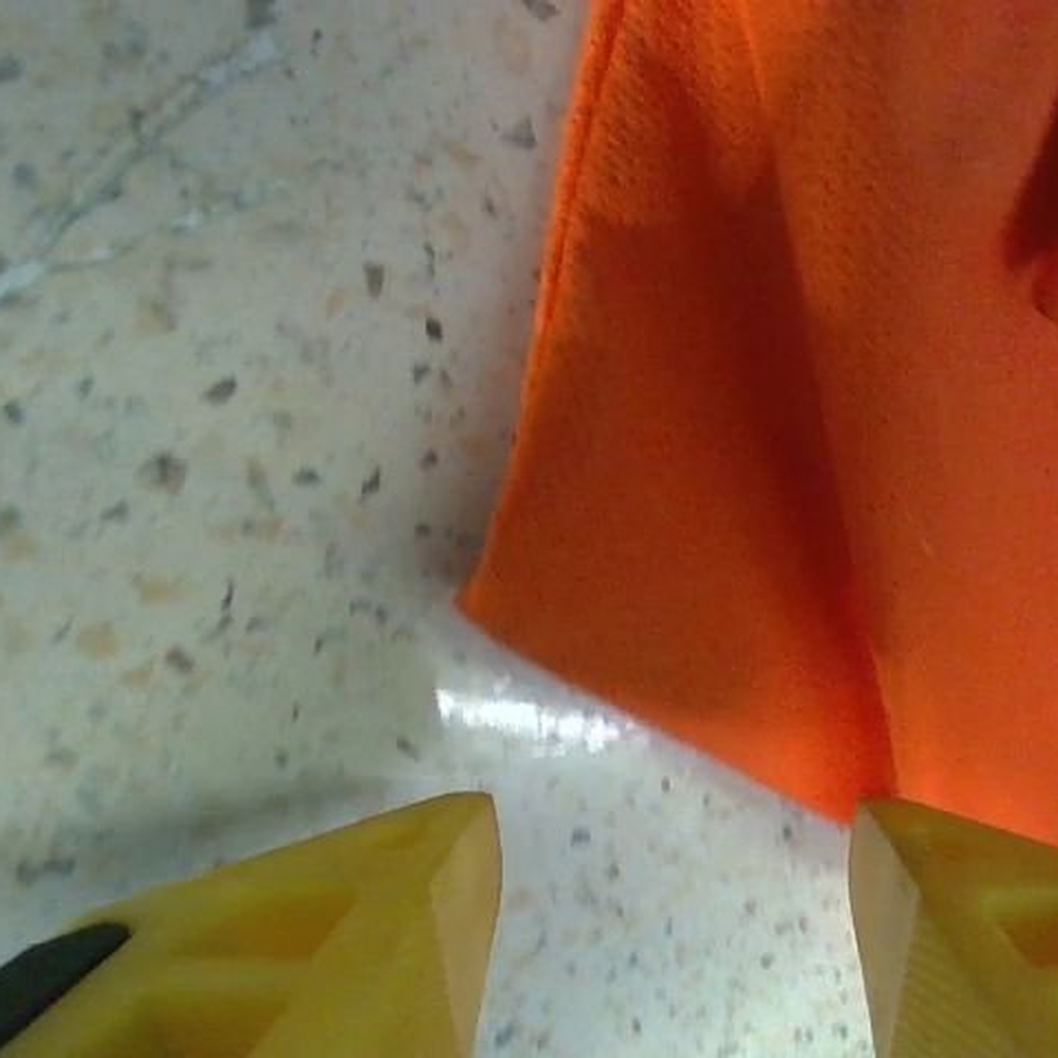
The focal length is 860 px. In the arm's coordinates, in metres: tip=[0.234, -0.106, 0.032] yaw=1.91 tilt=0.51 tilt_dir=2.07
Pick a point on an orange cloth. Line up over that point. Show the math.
Orange cloth: pixel (878, 527)
Where the gripper would land: (591, 733)
Error right in the image ~ 0.037 m
Error up in the image ~ 0.025 m
Image right, in the arm's axes = (cos(yaw), sin(yaw)) = (cos(1.91), sin(1.91)) = (-0.333, 0.943)
Image up, in the arm's axes = (-sin(yaw), cos(yaw)) = (-0.943, -0.333)
Move = error right * image right + error up * image up = 0.037 * (-0.333, 0.943) + 0.025 * (-0.943, -0.333) = (-0.036, 0.027) m
Goal = tip + move = (0.234, -0.106) + (-0.036, 0.027) = (0.198, -0.079) m
Length of the move = sqrt((-0.036)**2 + 0.027**2) = 0.045 m
Lined up before moving (within 0.02 m)? 0.045 >= 0.02, so no
